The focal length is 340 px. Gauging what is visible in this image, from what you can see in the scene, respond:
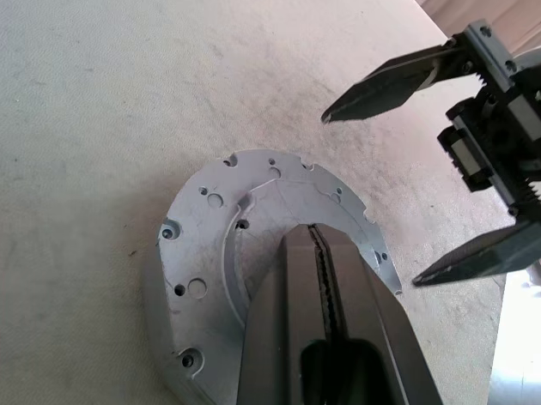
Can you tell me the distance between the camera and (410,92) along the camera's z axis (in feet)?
0.51

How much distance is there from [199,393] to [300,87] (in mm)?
202

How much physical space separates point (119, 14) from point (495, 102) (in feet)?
0.61

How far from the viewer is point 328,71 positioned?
262mm

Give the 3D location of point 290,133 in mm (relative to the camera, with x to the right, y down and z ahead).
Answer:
(13, -42, 209)

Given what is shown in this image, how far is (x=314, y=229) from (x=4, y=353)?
9.8 centimetres

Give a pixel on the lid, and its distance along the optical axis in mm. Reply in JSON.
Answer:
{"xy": [254, 229], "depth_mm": 109}

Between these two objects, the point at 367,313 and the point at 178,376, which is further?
the point at 178,376

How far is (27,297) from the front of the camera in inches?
4.19

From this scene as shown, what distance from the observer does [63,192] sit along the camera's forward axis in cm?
12.5

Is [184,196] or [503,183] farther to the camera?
[503,183]

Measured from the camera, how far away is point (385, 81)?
0.14 m

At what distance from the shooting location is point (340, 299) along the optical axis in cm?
6.4

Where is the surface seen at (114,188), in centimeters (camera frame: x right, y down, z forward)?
(-6.2, -0.6, 13.5)

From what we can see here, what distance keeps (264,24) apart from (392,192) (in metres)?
0.15

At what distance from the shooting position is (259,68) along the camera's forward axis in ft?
0.72

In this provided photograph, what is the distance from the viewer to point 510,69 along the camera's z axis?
142 millimetres

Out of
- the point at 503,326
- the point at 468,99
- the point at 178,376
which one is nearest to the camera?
the point at 178,376
